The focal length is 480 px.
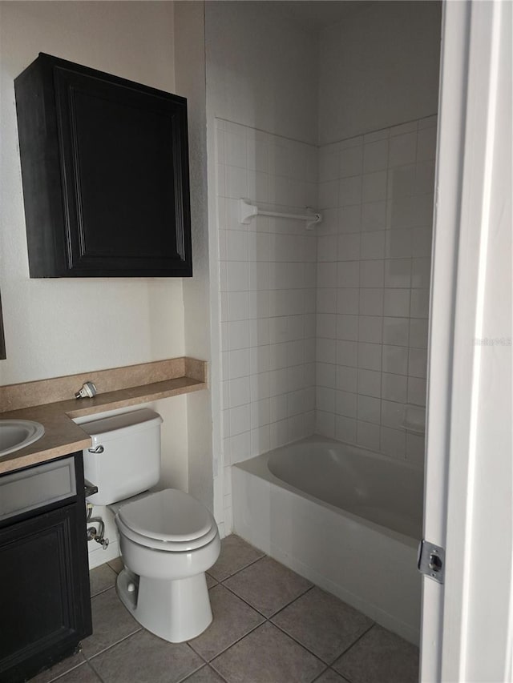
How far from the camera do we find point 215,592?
216 centimetres

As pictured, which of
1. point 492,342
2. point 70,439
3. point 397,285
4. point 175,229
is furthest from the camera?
point 397,285

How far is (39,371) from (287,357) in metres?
1.33

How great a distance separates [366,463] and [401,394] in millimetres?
451

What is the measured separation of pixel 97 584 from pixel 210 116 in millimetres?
2246

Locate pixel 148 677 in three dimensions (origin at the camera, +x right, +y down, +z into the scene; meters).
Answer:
(-0.38, 1.19, 1.70)

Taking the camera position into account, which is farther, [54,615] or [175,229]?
[175,229]

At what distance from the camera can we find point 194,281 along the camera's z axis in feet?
8.03

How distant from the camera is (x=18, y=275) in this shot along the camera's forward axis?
6.46 ft

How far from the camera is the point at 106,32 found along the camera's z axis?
213 cm

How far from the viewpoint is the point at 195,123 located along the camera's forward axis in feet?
7.59

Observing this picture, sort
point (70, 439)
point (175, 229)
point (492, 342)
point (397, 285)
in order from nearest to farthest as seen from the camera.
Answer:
point (492, 342) → point (70, 439) → point (175, 229) → point (397, 285)

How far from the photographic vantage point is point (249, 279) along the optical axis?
2.54 m

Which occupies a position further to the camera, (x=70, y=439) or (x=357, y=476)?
(x=357, y=476)

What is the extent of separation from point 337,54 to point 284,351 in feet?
5.54

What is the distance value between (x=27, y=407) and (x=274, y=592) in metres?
1.35

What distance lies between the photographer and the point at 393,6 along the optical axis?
2.41 meters

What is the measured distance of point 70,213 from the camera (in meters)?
1.83

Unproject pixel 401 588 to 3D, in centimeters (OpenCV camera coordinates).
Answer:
(56, 96, 187)

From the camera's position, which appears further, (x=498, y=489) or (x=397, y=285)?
(x=397, y=285)

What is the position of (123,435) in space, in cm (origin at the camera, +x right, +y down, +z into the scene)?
(-58, 41, 211)

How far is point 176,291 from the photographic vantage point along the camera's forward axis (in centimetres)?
252

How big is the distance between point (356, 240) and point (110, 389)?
1.55 meters
